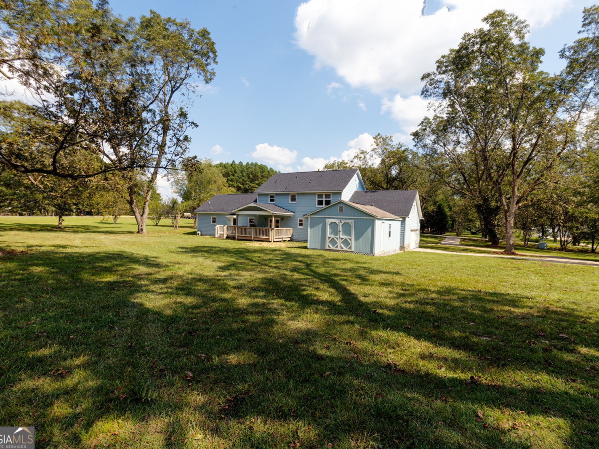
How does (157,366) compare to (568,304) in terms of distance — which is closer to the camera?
(157,366)

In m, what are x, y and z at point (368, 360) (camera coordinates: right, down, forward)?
(1.07, 2.11, 3.94)

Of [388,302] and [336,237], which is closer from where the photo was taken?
[388,302]

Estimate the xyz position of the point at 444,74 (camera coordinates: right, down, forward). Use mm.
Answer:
(12852, -13314, 22487)

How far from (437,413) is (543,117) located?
24.4 meters

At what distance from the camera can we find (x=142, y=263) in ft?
36.0

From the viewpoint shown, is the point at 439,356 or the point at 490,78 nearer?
the point at 439,356

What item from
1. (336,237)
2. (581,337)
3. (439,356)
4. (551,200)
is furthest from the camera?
(551,200)

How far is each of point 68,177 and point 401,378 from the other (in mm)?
12939

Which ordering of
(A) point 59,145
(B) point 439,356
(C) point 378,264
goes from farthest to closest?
1. (C) point 378,264
2. (A) point 59,145
3. (B) point 439,356

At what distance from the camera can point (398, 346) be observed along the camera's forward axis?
4.42 metres

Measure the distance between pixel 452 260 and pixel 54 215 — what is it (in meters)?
82.9

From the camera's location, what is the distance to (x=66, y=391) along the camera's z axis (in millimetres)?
3046

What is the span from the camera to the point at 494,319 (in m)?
5.85

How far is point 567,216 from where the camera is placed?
2695 centimetres

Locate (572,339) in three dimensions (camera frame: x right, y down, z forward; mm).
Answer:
(5363, 2258, 4928)

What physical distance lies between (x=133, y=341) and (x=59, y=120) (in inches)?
316

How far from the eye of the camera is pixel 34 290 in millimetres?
6675

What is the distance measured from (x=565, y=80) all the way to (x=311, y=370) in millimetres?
27160

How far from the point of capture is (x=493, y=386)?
11.1ft

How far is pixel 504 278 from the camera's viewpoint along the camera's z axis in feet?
34.4

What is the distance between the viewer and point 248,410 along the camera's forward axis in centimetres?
284

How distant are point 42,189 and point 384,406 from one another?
1497cm
